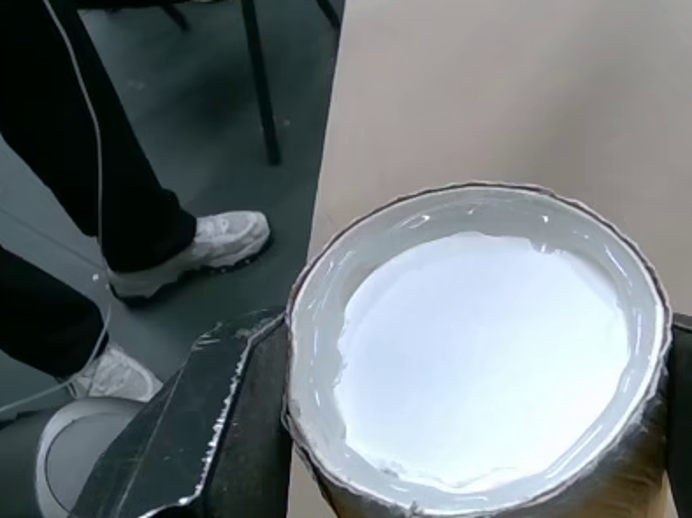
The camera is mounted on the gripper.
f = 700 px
Question: Report the point-to-point distance between the point at (439, 322) and the point at (162, 455). [centimetres]
Answer: 4.5

Question: Estimate the distance between the camera and the point at (157, 401). [centimetres]
Answer: 7.3

Question: Who is nearer to the camera, the point at (355, 146) or the point at (162, 455)?
Answer: point at (162, 455)

Question: If I'm looking through this camera, how far away is the point at (320, 381)? [centimetres]
Answer: 9.3

Question: Measure the straight-line distance from the point at (157, 401) to the point at (355, 146). [centimetres]
Answer: 20.3

